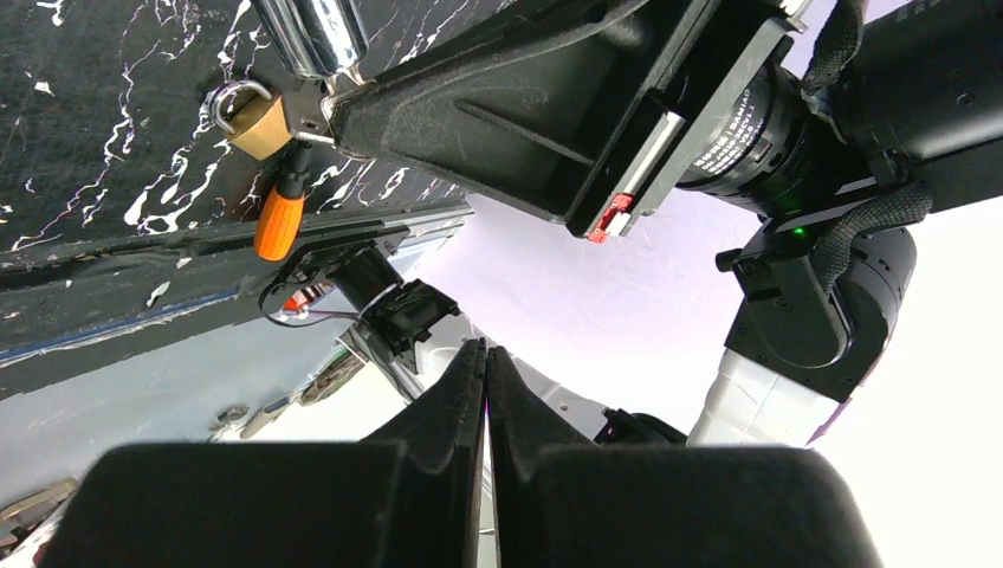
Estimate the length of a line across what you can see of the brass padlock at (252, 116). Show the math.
Real span ≈ 3.5 cm
Opposite edges: (227, 136), (279, 96)
Apparent span = √((279 − 227)² + (136 − 96)²) = 66 px
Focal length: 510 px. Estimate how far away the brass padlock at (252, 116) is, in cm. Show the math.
Depth = focal length × real span ÷ apparent span = 510 × 3.5 ÷ 66 = 27.0 cm
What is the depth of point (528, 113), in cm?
16.3
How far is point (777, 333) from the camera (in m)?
0.225
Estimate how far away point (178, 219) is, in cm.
30.8
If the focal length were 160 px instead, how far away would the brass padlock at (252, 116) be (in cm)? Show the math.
Depth = focal length × real span ÷ apparent span = 160 × 3.5 ÷ 66 = 8.5 cm
